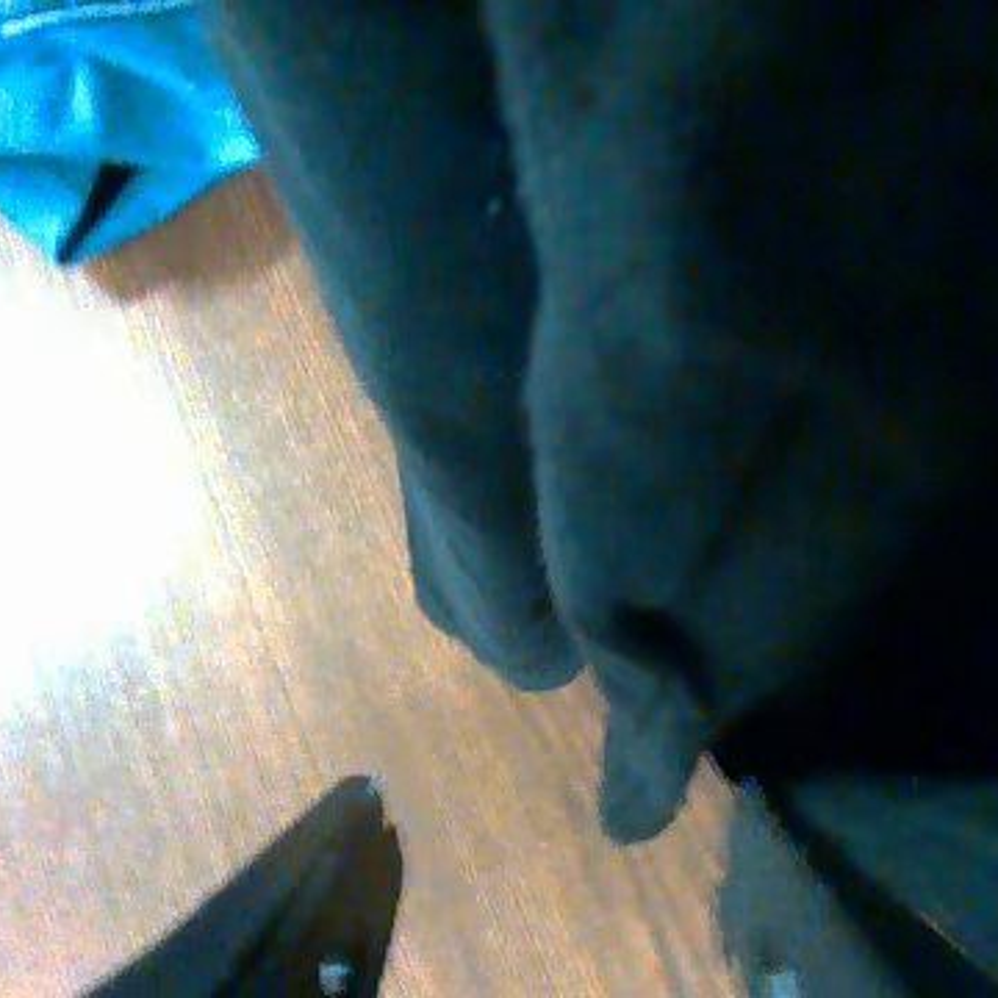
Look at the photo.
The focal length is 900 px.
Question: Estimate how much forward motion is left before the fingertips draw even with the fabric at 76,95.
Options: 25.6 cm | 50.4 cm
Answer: 25.6 cm

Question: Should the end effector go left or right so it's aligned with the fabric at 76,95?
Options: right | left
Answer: left

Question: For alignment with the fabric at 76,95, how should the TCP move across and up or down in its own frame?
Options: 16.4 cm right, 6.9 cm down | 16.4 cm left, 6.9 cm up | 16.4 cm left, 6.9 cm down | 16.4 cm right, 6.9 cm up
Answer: 16.4 cm left, 6.9 cm up

